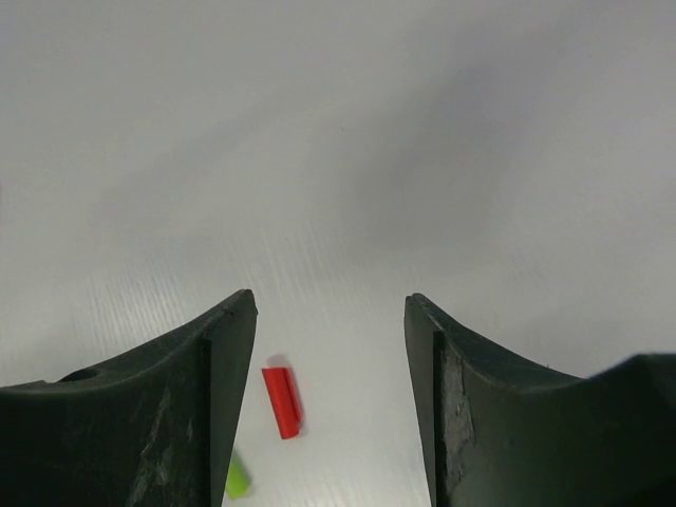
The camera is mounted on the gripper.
If the goal is to move the gripper away from the light green cap seen at <238, 481>, is the correct sideways direction left or right?
=> right
Which 3D move takes the light green cap seen at <238, 481> to the red pen cap seen at <282, 401>, stated as camera left/right, up/down and forward/back distances?
=> right 2.6 centimeters, up 4.6 centimeters, forward 0.2 centimeters
